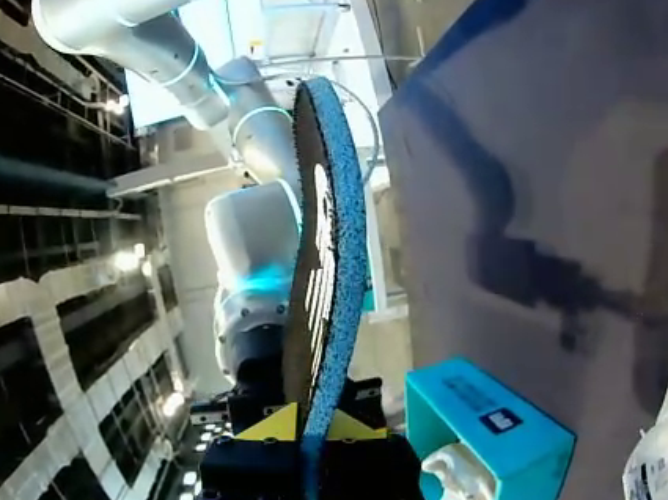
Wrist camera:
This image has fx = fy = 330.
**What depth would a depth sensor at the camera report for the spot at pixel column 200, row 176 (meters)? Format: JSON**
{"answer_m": 6.79}

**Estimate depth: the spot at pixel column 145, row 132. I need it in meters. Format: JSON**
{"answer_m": 6.33}

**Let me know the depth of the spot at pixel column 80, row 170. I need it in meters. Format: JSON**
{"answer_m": 4.88}

